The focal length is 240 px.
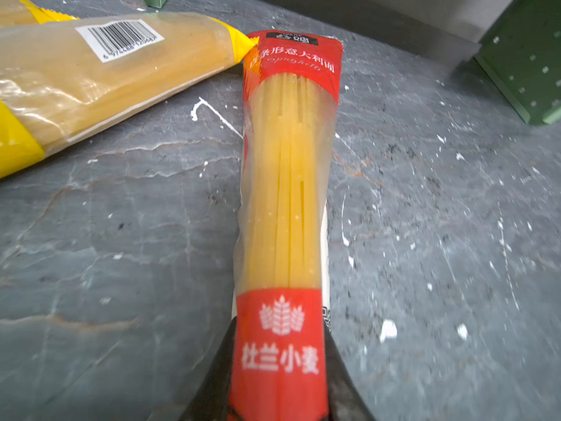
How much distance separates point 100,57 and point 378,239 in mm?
191

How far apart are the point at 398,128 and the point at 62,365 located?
28.1cm

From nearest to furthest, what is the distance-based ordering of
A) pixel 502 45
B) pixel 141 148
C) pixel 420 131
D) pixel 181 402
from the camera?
pixel 181 402 → pixel 141 148 → pixel 420 131 → pixel 502 45

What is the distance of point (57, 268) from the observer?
0.106m

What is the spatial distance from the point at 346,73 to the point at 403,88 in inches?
3.03

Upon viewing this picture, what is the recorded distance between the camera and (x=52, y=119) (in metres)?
0.109

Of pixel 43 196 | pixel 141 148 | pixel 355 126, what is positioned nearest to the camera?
pixel 43 196

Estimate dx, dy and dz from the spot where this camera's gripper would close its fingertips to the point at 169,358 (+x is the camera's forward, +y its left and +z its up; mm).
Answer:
(6, 46, -12)

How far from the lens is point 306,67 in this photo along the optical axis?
0.140 meters

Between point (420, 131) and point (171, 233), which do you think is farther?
point (420, 131)

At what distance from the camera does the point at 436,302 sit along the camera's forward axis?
0.497ft

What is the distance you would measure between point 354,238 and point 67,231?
15.9cm

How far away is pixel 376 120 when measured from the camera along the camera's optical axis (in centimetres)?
23.1

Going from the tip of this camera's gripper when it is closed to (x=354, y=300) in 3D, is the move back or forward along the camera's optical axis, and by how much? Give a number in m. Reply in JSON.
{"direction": "forward", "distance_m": 0.041}

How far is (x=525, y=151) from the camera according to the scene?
28.6 centimetres

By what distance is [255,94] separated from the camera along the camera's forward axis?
0.420 feet

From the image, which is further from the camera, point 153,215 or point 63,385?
point 153,215

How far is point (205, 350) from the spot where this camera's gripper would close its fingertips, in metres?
0.035

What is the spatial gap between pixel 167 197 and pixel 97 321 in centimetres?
6.3

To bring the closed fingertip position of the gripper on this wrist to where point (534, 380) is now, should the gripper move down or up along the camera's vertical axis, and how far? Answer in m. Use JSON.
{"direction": "down", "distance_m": 0.047}

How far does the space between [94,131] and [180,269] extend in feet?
0.278

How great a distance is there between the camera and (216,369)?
0.248ft

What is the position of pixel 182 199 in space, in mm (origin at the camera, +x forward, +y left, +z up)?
(138, 57, 7)

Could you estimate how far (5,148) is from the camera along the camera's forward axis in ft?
0.331

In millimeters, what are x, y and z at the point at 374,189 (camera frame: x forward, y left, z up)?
(185, -74, 16)

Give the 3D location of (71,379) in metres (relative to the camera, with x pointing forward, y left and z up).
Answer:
(0.092, 0.079, -0.060)

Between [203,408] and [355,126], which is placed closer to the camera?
[203,408]
